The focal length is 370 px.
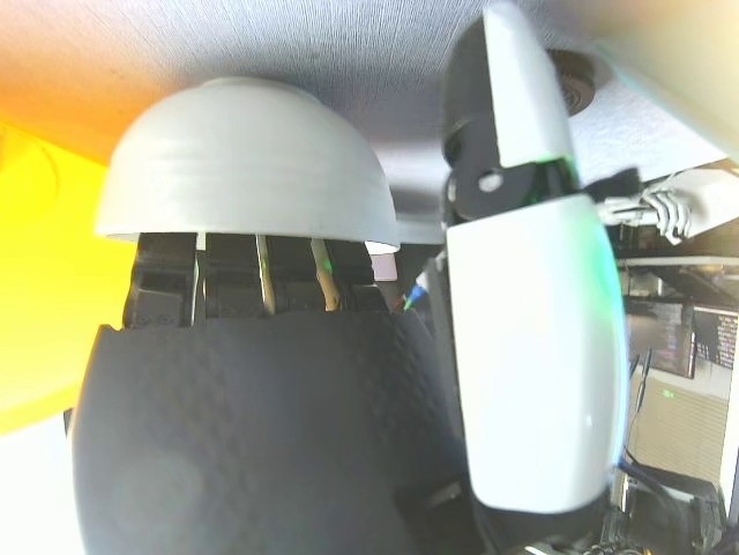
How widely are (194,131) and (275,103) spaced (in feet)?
0.087

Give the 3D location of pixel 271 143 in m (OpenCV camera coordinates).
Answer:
(-0.030, -0.047, 0.110)

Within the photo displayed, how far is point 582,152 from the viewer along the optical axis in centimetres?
20.7

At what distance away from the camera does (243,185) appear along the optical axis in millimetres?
105

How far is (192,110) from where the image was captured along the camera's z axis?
113 mm

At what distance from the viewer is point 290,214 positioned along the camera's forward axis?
10.7 centimetres

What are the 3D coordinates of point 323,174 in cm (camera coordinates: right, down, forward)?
(-1.5, -3.9, 11.5)

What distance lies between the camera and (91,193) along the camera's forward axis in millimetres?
213

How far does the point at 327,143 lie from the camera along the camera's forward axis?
119 mm

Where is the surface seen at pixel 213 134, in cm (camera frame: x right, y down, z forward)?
(-4.7, -4.9, 10.8)

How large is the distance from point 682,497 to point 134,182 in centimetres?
65.4

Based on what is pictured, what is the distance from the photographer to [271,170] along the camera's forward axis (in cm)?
10.8

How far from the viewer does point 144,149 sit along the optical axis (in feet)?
0.370

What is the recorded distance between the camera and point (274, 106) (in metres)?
0.116
